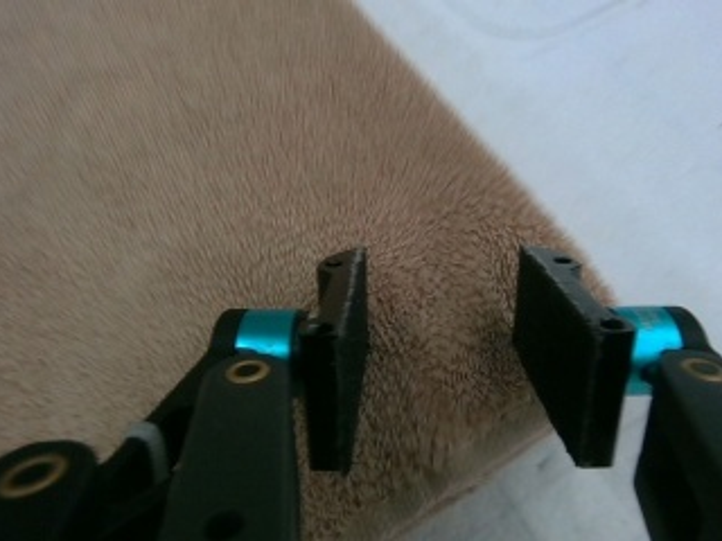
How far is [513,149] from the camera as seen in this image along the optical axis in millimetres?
153

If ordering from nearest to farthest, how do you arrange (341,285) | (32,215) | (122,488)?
(122,488), (341,285), (32,215)

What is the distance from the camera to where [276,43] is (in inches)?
6.90

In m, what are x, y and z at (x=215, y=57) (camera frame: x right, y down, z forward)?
(-0.051, -0.075, 0.175)

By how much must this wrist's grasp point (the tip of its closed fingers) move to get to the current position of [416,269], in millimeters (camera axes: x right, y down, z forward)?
(-2, -9, 7)

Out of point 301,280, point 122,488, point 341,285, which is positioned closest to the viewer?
point 122,488

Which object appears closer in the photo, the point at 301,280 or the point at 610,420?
the point at 610,420

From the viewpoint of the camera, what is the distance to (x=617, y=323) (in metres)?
0.070

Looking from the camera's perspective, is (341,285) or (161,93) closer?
(341,285)

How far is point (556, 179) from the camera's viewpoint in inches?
5.77

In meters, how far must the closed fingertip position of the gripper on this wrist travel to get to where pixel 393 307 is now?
0.008

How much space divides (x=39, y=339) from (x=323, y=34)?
13.2 centimetres

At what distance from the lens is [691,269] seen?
0.427ft

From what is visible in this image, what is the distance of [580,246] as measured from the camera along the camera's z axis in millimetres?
137

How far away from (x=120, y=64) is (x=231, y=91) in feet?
0.147

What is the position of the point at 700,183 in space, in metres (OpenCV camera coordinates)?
(0.102, -0.026, 0.140)

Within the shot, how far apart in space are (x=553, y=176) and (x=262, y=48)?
0.110 meters

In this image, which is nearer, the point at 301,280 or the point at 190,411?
the point at 190,411

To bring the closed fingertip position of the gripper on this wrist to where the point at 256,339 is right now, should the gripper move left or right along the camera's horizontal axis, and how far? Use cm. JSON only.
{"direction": "left", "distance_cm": 3.3}

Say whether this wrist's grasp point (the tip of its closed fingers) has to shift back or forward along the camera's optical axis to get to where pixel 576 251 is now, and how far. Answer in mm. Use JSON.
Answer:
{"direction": "forward", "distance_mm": 24}

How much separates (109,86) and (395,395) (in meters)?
0.149

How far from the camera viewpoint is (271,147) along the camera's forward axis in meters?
0.151

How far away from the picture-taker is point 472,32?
17.3 cm

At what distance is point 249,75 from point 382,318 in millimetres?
106

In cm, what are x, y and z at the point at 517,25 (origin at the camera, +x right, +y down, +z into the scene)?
(5.6, -8.8, 17.2)

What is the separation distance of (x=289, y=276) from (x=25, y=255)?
0.078m

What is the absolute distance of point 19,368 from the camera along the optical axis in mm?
119
